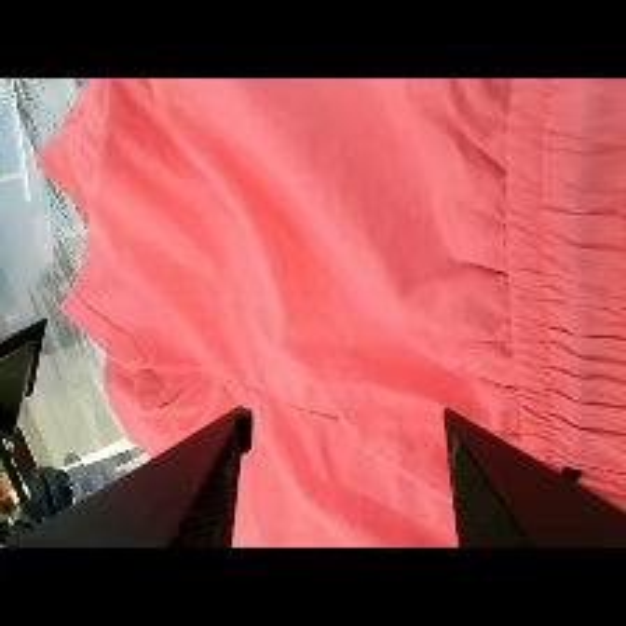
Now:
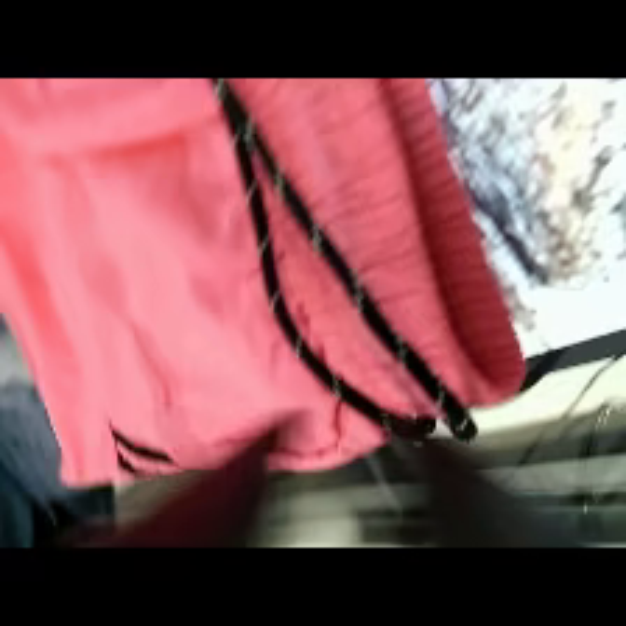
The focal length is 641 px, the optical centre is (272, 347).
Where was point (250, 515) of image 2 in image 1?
on the gripper
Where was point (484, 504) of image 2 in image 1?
on the gripper
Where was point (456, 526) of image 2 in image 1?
on the gripper
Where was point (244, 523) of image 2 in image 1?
on the gripper
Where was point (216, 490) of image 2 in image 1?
on the gripper
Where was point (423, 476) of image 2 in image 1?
on the gripper
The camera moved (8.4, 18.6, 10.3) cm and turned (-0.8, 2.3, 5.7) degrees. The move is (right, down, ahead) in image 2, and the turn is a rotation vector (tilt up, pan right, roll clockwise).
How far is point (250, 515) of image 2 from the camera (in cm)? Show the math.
Match in image 1: it moves with the camera, so can't triangulate
Depth ≈ 10.9 cm
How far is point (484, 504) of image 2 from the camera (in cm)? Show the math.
Match in image 1: it moves with the camera, so can't triangulate
Depth ≈ 11.2 cm
